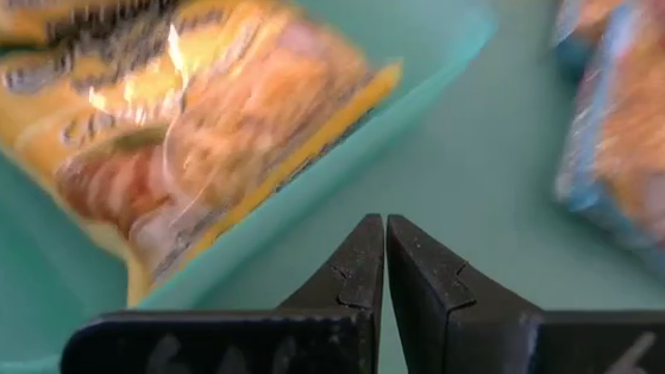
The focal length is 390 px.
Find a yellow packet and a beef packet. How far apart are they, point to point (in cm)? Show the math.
Yellow packet: pixel (164, 119), depth ≈ 13.9 cm
Beef packet: pixel (635, 182), depth ≈ 17.2 cm
Gap in the image plane ≈ 19.8 cm
Depth gap = 17.2 - 13.9 = 3.3 cm
Distance = √(gap in the image plane² + depth gap²) = √(19.8² + 3.3²) = 20.1 cm
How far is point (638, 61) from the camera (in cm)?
20.6
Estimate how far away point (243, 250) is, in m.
0.148
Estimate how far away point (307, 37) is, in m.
0.172
